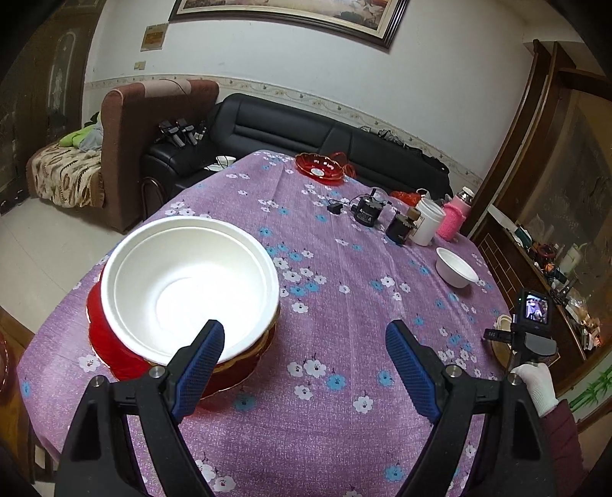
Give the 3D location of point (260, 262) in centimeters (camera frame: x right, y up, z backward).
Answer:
(-4.0, -0.4, -20.5)

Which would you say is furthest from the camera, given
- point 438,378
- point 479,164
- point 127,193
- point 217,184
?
point 479,164

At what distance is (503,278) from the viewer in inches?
37.92

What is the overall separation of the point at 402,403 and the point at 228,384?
0.709ft

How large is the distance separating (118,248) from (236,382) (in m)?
0.151

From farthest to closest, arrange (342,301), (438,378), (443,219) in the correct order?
(443,219) > (342,301) > (438,378)

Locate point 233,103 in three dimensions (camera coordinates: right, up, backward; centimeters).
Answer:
(-51.3, 109.7, -134.9)

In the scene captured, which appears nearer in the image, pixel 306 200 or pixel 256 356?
pixel 256 356

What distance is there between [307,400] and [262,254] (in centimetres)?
15.9

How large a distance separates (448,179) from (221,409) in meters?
1.900

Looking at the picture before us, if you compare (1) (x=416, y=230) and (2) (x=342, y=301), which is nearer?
(2) (x=342, y=301)

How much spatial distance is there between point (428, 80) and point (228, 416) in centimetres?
206.6

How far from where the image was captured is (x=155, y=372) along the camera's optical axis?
0.067 metres

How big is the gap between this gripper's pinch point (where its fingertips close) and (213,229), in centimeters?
13.7

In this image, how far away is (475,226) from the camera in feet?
4.969

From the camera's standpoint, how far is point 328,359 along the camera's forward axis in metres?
0.265

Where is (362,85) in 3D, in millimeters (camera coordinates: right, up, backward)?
(418, 1258, -1348)

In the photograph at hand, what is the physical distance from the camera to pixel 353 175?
0.987 m

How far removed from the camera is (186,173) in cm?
115.3

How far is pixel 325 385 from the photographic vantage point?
0.237 m

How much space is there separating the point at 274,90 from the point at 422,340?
1.842 metres

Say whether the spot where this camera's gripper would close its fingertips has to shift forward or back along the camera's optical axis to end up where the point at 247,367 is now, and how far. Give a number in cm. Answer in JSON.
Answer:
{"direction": "forward", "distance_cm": 4.9}

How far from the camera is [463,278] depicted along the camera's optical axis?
0.429 metres

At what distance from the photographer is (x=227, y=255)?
21.6 cm

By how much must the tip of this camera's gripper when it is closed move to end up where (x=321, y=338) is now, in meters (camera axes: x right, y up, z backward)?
(0.020, -0.067, -0.154)

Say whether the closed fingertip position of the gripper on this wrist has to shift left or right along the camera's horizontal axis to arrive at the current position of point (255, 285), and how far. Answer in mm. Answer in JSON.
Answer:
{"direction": "left", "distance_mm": 42}
